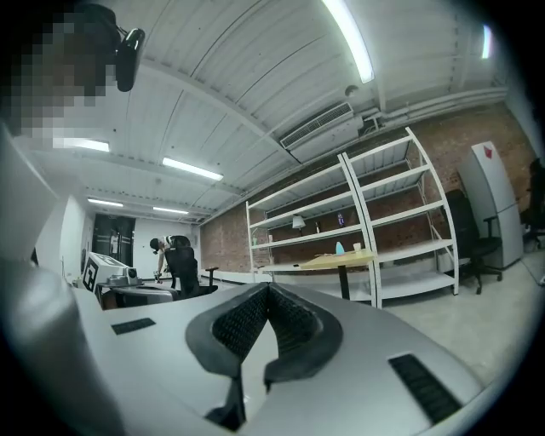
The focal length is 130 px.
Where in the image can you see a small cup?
(357,248)

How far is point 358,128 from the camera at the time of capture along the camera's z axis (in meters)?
1.58

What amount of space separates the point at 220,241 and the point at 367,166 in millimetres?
4635

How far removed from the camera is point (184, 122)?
1.50 m

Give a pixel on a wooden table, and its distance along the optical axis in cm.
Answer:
(328, 262), 94.8 cm

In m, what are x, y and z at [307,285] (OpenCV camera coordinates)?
(0.741, 1.281, 2.285)

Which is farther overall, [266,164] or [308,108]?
[266,164]

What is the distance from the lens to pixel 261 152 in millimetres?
2503

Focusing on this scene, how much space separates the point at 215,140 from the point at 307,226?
235.2 centimetres

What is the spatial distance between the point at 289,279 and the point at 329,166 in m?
2.43

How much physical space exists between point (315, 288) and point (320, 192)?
180.5 centimetres

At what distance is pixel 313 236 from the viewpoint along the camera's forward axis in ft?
5.44

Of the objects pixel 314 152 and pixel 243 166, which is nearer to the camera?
pixel 314 152

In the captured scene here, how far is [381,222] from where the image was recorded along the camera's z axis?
1.14 metres

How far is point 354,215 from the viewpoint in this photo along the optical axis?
187.9cm

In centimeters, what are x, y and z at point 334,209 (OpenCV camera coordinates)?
(111.7, -17.0, 208.5)

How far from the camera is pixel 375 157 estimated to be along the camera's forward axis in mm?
1323

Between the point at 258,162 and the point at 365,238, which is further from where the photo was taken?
the point at 258,162

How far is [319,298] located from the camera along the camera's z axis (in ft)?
0.26
